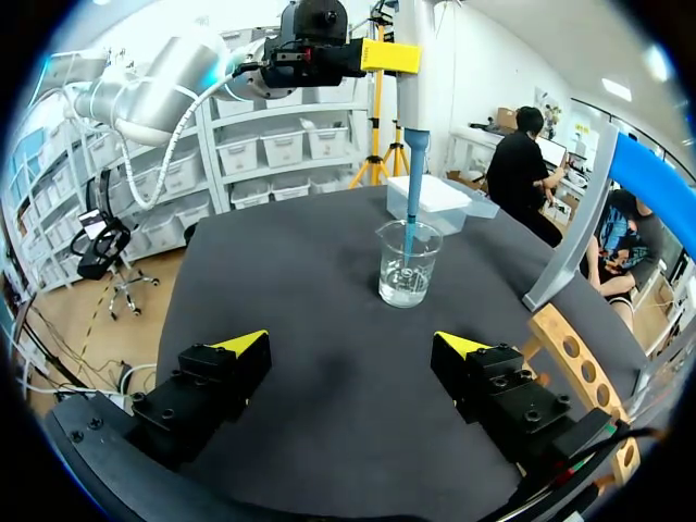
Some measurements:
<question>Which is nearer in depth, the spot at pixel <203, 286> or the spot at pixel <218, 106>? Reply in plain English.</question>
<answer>The spot at pixel <203, 286> is closer to the camera.</answer>
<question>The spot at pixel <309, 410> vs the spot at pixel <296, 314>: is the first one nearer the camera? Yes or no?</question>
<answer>Yes.</answer>
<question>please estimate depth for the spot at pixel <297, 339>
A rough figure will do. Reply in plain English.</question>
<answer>222mm, roughly.</answer>
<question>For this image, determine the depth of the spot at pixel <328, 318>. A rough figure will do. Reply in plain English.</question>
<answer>I'd estimate 246mm.</answer>
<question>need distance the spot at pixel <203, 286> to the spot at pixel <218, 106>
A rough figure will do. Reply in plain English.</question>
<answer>1454mm or so.</answer>
